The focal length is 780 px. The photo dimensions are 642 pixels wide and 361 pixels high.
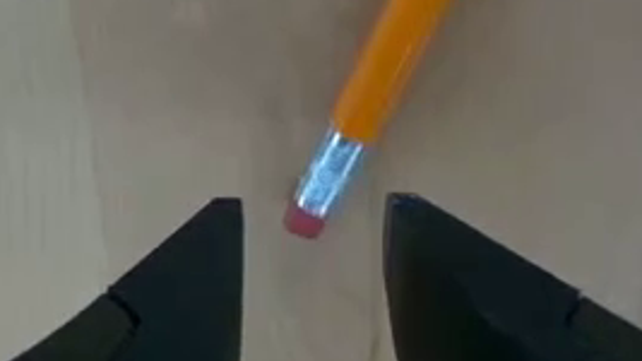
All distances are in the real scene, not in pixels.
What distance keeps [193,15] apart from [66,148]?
1.26 inches

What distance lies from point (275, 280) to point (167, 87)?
0.039 m

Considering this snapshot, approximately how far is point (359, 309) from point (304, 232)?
21mm

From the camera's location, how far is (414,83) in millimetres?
124

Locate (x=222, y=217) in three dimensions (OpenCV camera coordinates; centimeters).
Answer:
(-1.3, 0.5, 9.7)

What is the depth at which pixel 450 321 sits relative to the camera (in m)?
0.083

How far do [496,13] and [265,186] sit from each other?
46 millimetres

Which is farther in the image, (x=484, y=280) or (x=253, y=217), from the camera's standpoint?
(x=253, y=217)

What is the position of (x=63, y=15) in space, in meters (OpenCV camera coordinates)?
(-0.040, -0.026, 0.117)

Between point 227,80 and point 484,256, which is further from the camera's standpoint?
point 227,80

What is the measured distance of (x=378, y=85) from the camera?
117 mm

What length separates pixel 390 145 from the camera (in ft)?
0.421

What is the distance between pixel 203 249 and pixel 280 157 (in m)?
0.044

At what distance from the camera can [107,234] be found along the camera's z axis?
0.440ft

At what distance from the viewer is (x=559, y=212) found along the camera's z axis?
0.440ft

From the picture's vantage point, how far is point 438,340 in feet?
0.287

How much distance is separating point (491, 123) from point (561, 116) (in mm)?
11

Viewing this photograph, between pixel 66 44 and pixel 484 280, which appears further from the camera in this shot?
pixel 66 44

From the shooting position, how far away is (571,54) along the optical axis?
12.2cm

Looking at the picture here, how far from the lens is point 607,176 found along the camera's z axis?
5.18 inches

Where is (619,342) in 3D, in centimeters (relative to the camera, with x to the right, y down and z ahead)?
(2.4, 1.3, 7.0)
